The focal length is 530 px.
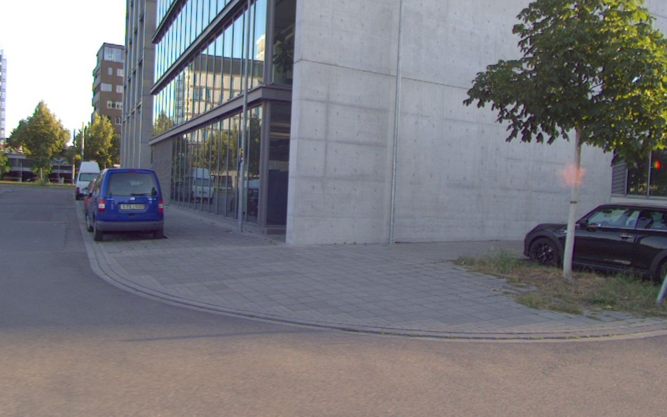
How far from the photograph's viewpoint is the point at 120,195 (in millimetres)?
12620

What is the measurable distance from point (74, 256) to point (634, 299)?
362 inches

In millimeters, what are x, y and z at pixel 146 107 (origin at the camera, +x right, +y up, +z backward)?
(-14367, 7457, -39060)

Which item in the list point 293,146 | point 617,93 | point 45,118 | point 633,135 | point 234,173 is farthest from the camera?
point 45,118

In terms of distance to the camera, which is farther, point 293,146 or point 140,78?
point 140,78

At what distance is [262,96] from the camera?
15625 millimetres

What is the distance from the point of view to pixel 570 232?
10.0 m

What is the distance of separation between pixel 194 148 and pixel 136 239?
11.8 metres

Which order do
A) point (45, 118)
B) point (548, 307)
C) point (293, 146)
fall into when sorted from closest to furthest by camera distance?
point (548, 307) → point (293, 146) → point (45, 118)

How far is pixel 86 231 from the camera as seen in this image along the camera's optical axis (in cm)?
1380

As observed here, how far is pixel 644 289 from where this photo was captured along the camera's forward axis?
8466mm

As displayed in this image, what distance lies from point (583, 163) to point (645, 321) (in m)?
12.6

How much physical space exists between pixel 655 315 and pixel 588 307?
75 centimetres

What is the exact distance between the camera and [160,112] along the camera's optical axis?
3210cm

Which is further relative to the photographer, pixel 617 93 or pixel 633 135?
pixel 633 135

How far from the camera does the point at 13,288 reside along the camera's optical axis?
6.79 metres

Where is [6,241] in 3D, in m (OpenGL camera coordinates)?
(-7.43, -0.72, -11.30)

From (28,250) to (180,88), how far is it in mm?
17935

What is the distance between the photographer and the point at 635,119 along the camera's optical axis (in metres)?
9.34

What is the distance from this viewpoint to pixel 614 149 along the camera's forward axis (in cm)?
1036

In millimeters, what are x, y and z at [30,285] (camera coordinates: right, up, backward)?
(-4208, -1031, -6933)

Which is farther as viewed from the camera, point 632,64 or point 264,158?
point 264,158

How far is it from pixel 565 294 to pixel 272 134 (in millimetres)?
12341
